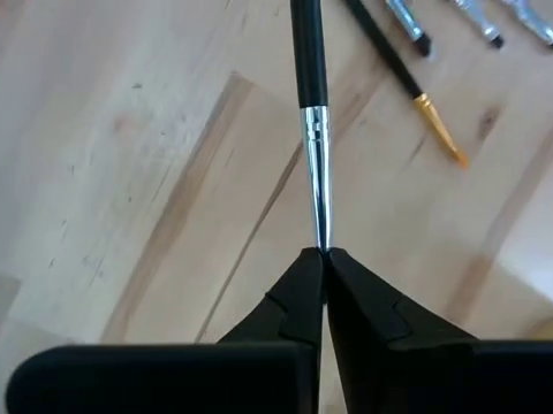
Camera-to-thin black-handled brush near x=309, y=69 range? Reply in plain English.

Roughly 4.1 in from the viewpoint.

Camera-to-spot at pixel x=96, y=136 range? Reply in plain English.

Roughly 6.8 in from the viewpoint.

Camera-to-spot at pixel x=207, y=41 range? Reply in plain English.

Roughly 6.7 in from the viewpoint.

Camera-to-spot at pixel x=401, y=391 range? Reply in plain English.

Roughly 2.0 in from the viewpoint.

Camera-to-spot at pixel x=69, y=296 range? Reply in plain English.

Roughly 7.4 in from the viewpoint.

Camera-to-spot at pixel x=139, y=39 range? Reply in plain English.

Roughly 6.6 in from the viewpoint.

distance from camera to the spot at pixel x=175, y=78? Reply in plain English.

The camera is 6.8 in from the spot at pixel x=175, y=78.

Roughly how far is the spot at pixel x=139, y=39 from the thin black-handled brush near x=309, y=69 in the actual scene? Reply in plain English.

They're about 3.9 in apart.

